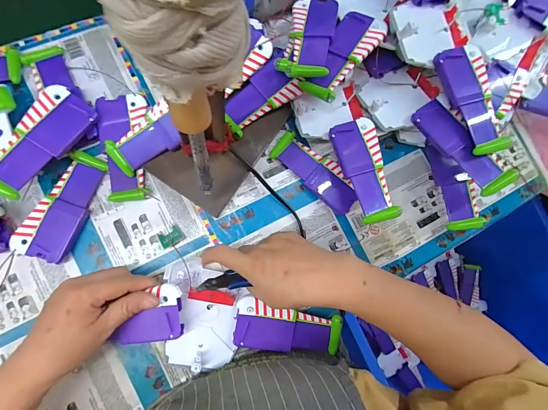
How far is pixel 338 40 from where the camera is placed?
13.06 inches

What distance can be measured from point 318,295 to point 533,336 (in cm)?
81.7

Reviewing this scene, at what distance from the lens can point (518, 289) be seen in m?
0.747

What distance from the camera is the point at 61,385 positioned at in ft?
1.006

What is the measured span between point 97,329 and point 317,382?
194 millimetres

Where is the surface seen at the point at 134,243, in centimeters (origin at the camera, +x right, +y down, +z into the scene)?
(-15.7, 4.3, 33.2)

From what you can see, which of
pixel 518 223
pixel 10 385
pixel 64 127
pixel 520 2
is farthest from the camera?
pixel 518 223

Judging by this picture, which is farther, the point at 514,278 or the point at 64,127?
the point at 514,278

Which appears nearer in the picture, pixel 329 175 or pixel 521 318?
pixel 329 175

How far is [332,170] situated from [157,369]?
300mm

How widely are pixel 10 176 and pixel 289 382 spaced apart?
31.8cm

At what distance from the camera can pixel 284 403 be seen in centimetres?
22.0

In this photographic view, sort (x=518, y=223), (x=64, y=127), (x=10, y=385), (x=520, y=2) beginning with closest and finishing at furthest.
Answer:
(x=10, y=385) < (x=64, y=127) < (x=520, y=2) < (x=518, y=223)

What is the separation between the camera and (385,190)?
0.327 metres

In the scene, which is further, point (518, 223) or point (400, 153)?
point (518, 223)

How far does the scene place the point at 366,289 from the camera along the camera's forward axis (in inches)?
10.04

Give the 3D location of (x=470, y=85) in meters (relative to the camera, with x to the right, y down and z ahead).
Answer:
(0.208, -0.126, 0.312)

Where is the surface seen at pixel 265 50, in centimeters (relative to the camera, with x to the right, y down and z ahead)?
(-1.0, -17.3, 33.1)

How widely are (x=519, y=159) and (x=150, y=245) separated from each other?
493 mm

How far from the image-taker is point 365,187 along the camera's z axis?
32.7 centimetres

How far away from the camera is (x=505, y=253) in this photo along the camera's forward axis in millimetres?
775

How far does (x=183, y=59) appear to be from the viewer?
0.111 metres

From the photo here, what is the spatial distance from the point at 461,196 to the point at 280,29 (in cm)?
30.8
